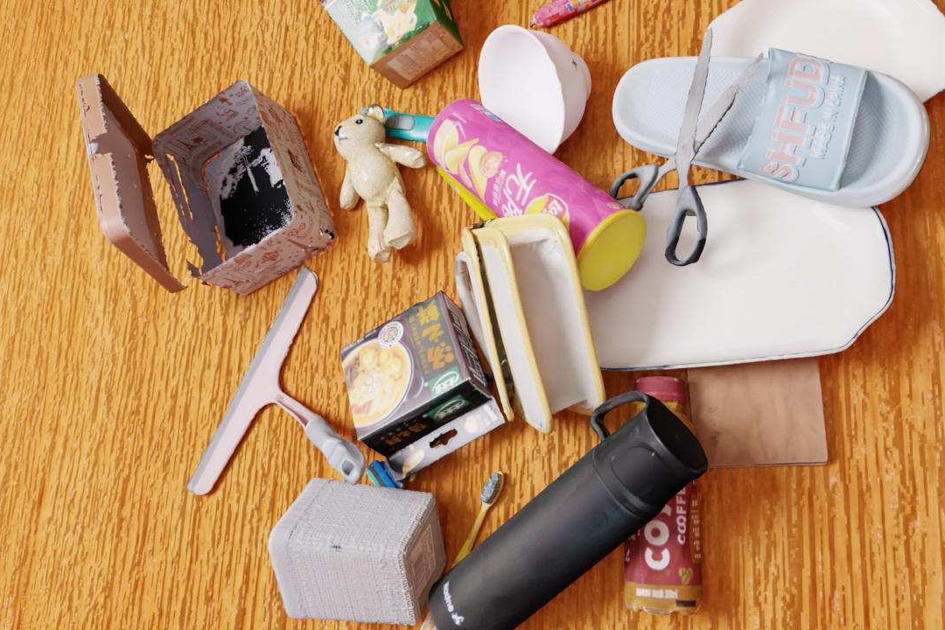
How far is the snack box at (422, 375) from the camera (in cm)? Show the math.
Opposite edges: (354, 429), (479, 356)
True span across the view ≈ 12.5 cm
Span in the image = √((479 − 354)² + (429 − 356)²) = 145 px
Focal length ≈ 800 px
Distance = focal length × true span ÷ span in the image = 800 × 12.5 ÷ 145 = 69.0 cm
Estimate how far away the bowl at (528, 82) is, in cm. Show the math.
Opposite edges: (482, 46), (582, 117)
True span across the view ≈ 10.9 cm
Span in the image = √((582 − 482)² + (117 − 46)²) = 123 px
Distance = focal length × true span ÷ span in the image = 800 × 10.9 ÷ 123 = 70.9 cm
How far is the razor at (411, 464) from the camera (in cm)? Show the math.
Opposite edges: (371, 483), (501, 417)
True span across the view ≈ 12.9 cm
Span in the image = √((501 − 371)² + (483 − 417)²) = 146 px
Distance = focal length × true span ÷ span in the image = 800 × 12.9 ÷ 146 = 70.7 cm
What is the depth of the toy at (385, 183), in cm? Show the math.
Opposite edges: (377, 104), (378, 263)
True span across the view ≈ 15.0 cm
Span in the image = √((378 − 377)² + (263 − 104)²) = 159 px
Distance = focal length × true span ÷ span in the image = 800 × 15.0 ÷ 159 = 75.5 cm
